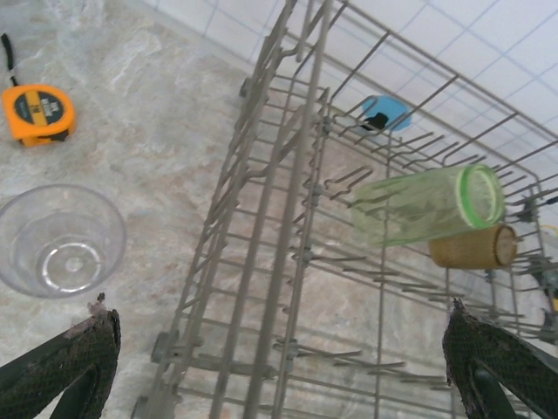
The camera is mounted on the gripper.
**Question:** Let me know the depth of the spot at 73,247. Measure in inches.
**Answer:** About 12.3 in.

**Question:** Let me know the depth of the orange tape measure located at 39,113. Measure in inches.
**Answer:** About 13.0 in.

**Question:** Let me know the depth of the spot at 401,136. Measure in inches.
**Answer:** About 23.3 in.

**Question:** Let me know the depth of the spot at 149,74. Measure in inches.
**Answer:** About 16.8 in.

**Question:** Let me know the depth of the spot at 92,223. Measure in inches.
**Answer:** About 12.2 in.

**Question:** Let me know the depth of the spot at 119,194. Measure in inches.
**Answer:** About 14.0 in.

